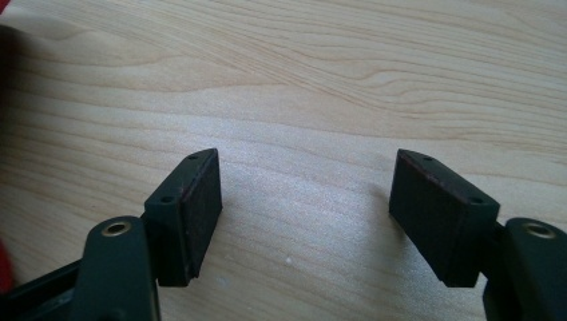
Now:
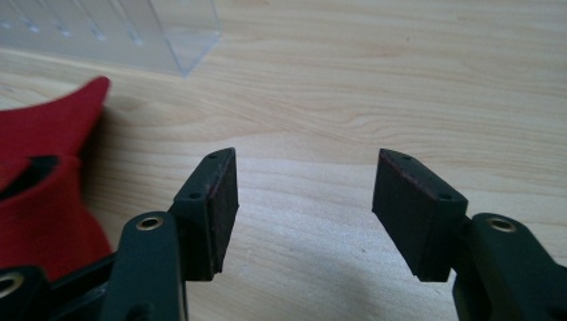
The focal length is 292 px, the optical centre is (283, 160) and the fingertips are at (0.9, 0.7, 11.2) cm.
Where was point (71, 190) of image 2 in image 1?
out of view
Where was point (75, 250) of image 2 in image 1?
out of view
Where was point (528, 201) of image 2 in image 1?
out of view
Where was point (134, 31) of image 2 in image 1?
out of view
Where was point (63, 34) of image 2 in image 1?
out of view
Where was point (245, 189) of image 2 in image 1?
[223, 164]
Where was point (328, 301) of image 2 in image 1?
out of view
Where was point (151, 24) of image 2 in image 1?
out of view
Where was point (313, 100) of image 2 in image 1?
[319, 46]
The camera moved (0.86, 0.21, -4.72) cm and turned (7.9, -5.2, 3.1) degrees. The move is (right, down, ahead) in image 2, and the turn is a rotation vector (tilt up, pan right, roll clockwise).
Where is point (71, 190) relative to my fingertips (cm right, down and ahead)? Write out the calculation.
Match in image 1: out of view, so can't triangulate
Depth by eye ≈ 13.7 cm
Right of the camera = (x - centre x) * depth / focal length = (71 - 283) * 13.7 / 292 = -9.9 cm
Down from the camera = (y - centre y) * depth / focal length = (190 - 160) * 13.7 / 292 = 1.4 cm
From the fingertips = (right, down, depth) - fingertips = (-9.9, 1.4, 13.7) - (0.9, 0.7, 11.2) = (-10.8, 0.7, 2.5) cm
If I closed now, would that point be between the fingertips? no
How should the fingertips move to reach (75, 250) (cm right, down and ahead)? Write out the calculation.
Match in image 1: out of view, so can't triangulate
Depth by eye ≈ 12.0 cm
Right of the camera = (x - centre x) * depth / focal length = (75 - 283) * 12.0 / 292 = -8.5 cm
Down from the camera = (y - centre y) * depth / focal length = (250 - 160) * 12.0 / 292 = 3.7 cm
From the fingertips = (right, down, depth) - fingertips = (-8.5, 3.7, 12.0) - (0.9, 0.7, 11.2) = (-9.4, 3.0, 0.8) cm
If I closed now, would that point be between the fingertips? no
